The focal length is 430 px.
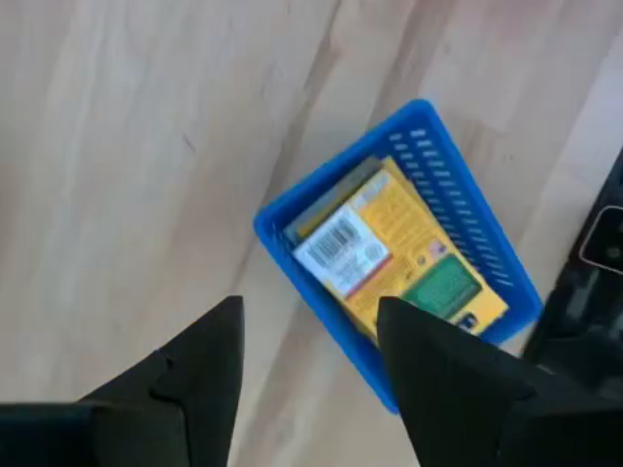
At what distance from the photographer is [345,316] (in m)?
0.26

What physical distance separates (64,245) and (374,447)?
0.885 feet

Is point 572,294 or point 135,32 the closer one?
point 135,32

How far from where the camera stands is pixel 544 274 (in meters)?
0.34

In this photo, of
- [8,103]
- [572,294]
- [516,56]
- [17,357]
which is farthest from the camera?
[572,294]

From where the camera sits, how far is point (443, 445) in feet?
0.25

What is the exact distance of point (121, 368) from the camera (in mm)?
277

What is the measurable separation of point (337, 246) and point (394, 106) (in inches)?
4.15

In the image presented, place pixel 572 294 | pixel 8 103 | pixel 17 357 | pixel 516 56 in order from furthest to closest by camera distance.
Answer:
pixel 572 294
pixel 516 56
pixel 17 357
pixel 8 103

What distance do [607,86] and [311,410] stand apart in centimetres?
31.0

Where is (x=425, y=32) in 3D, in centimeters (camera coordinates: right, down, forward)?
(7.1, -12.7, 27.9)

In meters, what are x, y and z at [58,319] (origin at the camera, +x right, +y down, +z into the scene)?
(-0.163, 0.056, 0.261)

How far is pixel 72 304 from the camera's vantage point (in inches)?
10.29

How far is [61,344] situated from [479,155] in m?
0.31

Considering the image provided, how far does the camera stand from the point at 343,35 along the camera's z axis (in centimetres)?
26.8

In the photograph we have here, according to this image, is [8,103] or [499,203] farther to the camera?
[499,203]

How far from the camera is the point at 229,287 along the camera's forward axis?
28.3cm

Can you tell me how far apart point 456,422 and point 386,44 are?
254 millimetres

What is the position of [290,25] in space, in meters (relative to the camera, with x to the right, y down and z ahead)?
(-0.013, -0.126, 0.260)

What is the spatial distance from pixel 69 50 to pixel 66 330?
172mm

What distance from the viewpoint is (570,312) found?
1.106 ft

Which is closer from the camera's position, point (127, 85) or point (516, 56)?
point (127, 85)

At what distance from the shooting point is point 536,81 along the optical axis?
0.30 meters
